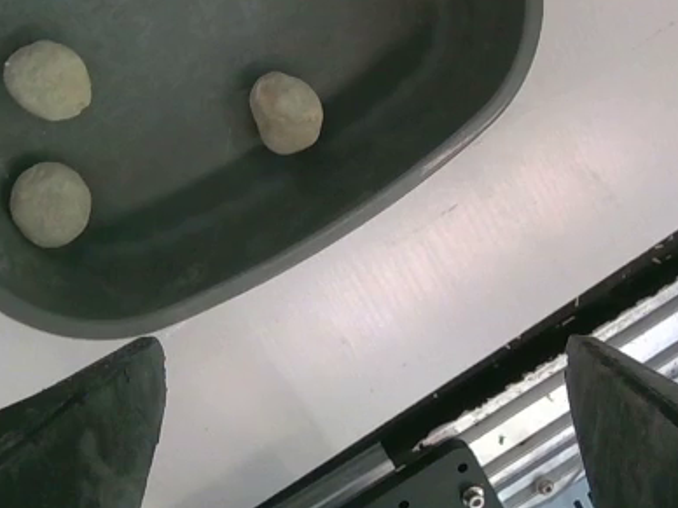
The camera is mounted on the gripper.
point [472, 98] distance from lens	11.4 inches
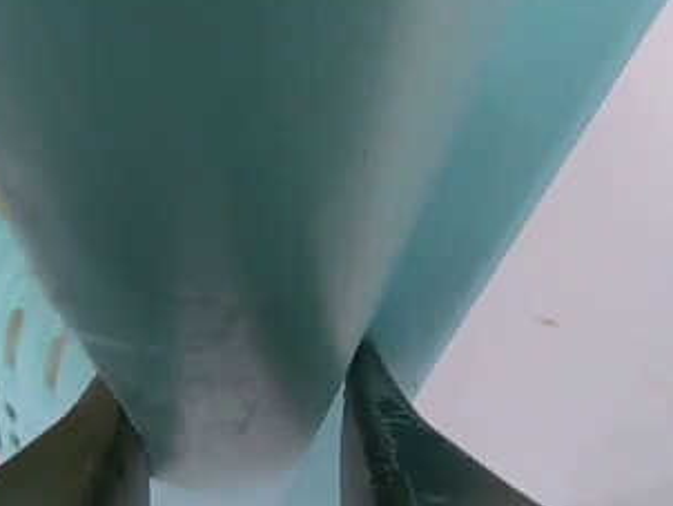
point [422, 397] distance from lens	12.2 inches
